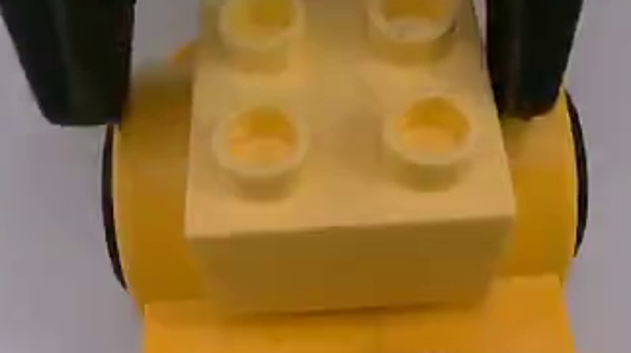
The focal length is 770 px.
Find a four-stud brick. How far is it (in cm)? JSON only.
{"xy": [346, 244], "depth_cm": 7.6}
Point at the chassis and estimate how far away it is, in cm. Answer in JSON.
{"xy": [176, 348], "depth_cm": 9.1}
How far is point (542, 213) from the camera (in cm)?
9.4
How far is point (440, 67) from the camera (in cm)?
8.2
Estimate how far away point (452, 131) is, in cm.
7.8
